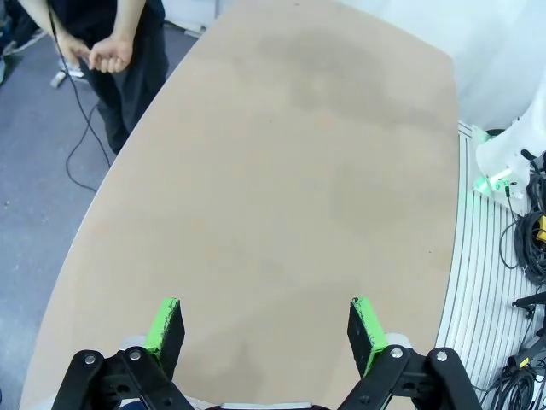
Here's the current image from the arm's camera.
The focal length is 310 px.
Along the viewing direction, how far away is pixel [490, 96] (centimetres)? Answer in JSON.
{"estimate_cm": 103.5}

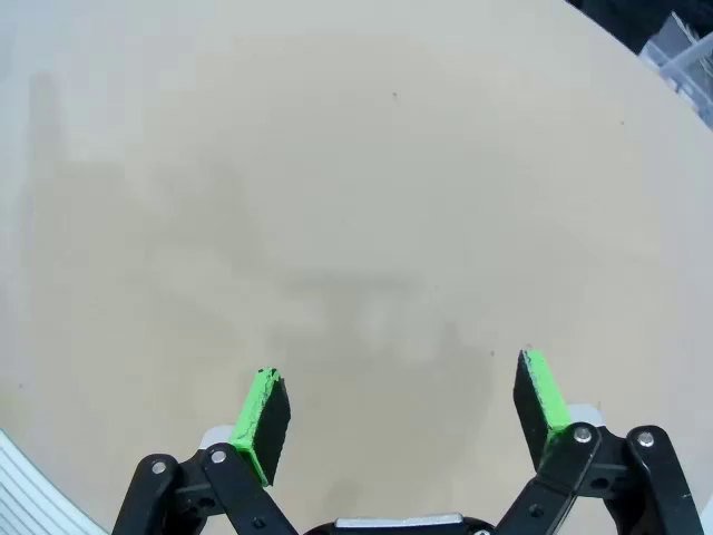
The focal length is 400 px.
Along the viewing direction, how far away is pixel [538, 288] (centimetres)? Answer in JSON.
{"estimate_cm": 26.2}

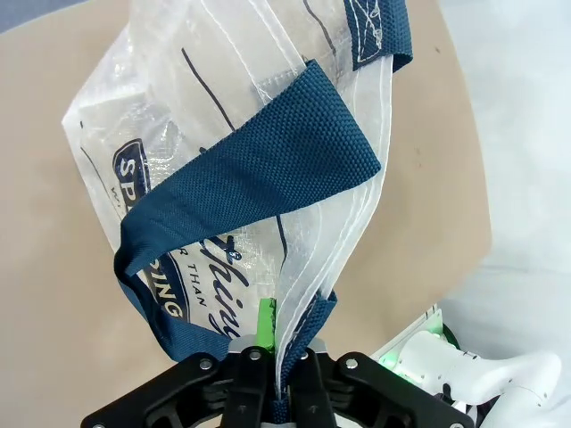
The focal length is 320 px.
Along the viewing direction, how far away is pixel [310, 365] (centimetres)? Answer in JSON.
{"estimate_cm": 9.4}

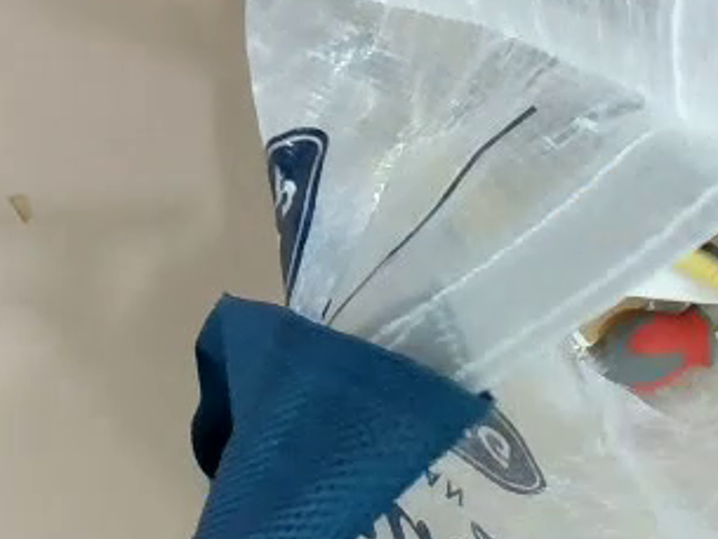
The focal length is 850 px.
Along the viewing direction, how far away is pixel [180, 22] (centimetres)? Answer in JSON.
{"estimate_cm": 33.9}

